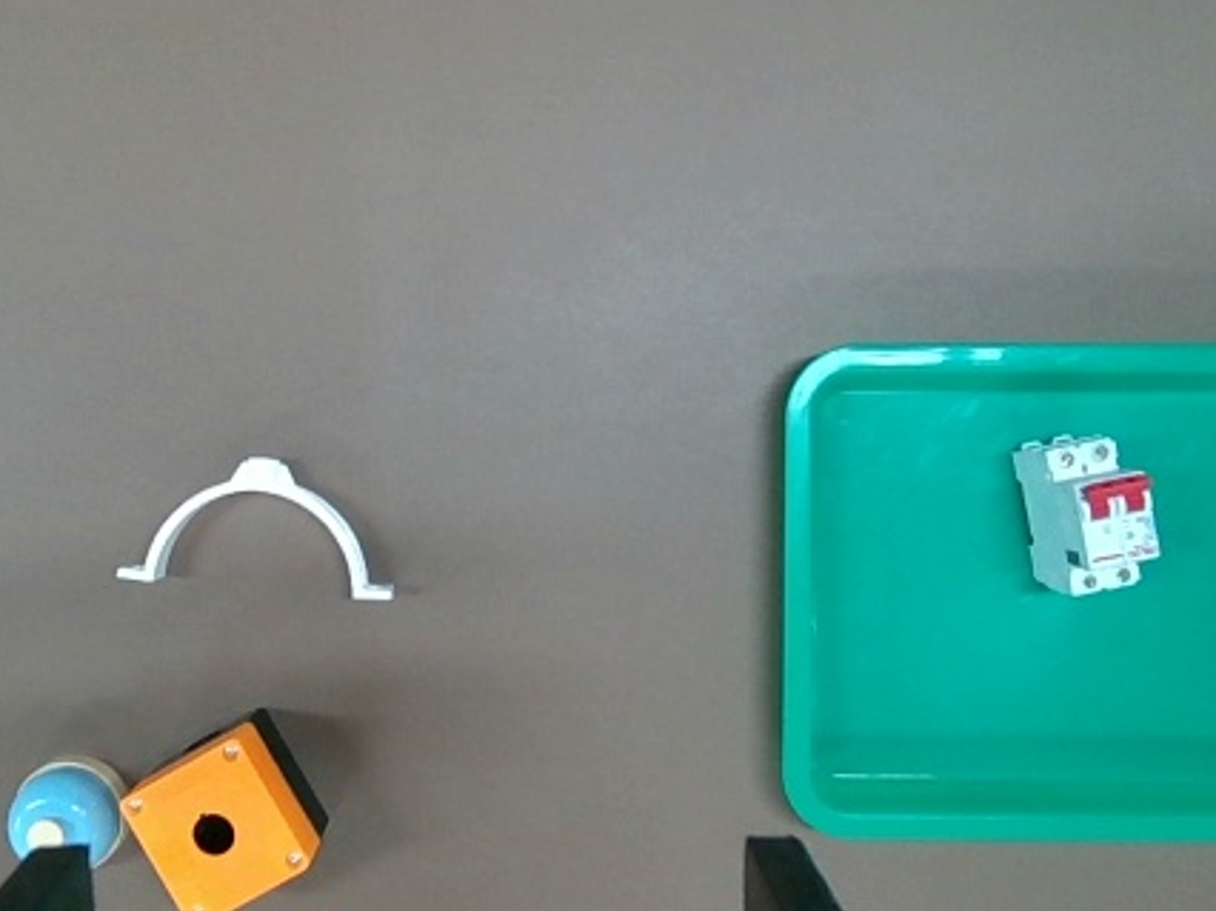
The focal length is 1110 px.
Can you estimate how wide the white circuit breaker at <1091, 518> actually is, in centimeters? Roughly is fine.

My estimate is 6 centimeters.

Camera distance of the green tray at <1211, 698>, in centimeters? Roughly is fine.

Close to 60 centimeters.

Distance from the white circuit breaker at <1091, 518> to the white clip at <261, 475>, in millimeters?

Looks like 427 millimeters.

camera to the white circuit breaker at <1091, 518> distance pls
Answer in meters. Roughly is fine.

Close to 0.54 meters.

